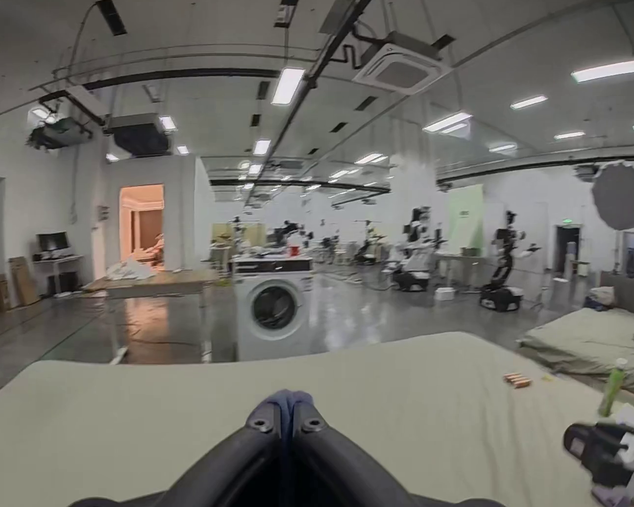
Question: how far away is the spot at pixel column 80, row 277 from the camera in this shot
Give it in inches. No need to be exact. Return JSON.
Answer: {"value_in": 182}

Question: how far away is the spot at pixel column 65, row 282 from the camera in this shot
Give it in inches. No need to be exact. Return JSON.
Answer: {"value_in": 155}

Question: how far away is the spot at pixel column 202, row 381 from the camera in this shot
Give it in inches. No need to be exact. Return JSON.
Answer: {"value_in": 30}

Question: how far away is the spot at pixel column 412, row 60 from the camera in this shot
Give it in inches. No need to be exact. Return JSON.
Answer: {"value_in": 112}

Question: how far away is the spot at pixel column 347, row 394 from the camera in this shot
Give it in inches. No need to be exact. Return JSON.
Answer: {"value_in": 29}

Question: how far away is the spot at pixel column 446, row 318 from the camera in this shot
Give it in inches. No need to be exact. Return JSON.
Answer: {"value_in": 133}

